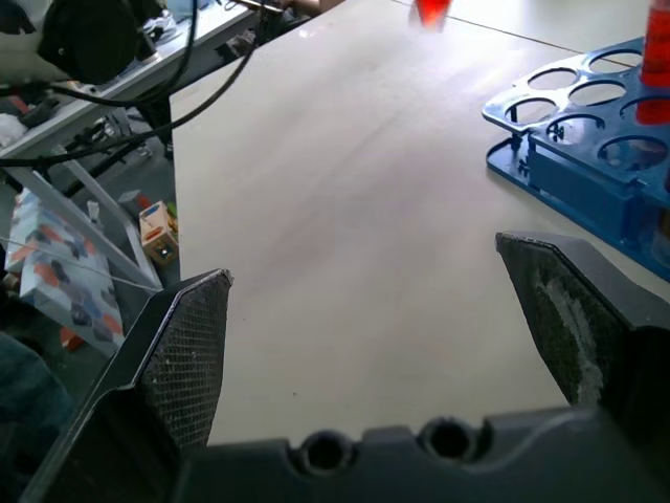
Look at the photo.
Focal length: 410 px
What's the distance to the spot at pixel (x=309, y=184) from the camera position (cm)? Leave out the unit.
35.7
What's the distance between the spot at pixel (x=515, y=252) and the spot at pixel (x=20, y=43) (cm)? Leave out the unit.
27.6
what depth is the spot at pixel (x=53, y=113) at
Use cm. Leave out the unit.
105.7
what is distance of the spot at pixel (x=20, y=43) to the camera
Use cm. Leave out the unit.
22.4
